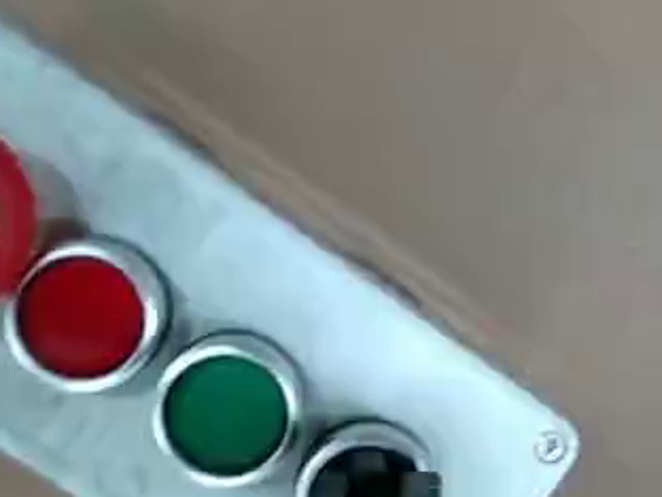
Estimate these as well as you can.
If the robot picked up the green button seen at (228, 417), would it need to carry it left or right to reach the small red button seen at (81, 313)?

left

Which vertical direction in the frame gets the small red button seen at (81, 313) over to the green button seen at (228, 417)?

down

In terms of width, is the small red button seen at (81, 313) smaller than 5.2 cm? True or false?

true

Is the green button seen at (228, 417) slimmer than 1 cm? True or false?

false

